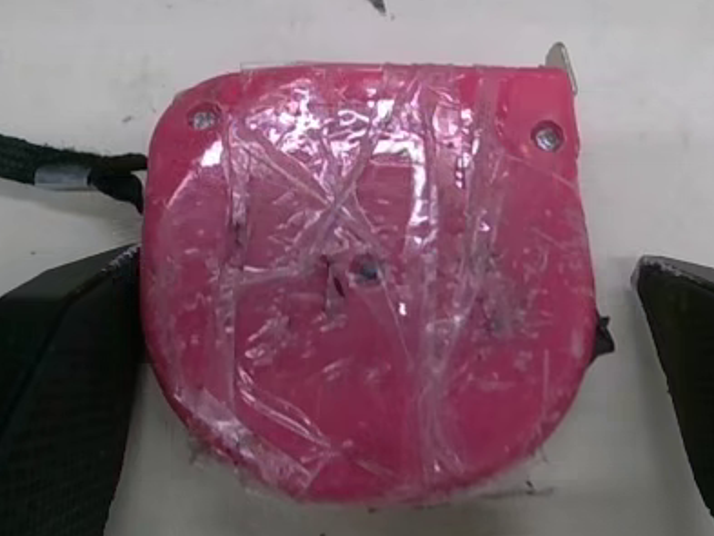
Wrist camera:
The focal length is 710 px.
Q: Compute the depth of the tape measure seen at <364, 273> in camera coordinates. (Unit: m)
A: It's 0.082 metres away.
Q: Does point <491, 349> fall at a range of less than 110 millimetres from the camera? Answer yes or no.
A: Yes.
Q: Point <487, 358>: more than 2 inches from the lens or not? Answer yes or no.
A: Yes.
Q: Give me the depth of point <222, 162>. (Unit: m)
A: The camera is 0.084 metres from point <222, 162>.
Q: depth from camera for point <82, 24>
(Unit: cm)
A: The depth is 10.9 centimetres.
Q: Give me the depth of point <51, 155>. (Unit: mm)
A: Its depth is about 102 millimetres.
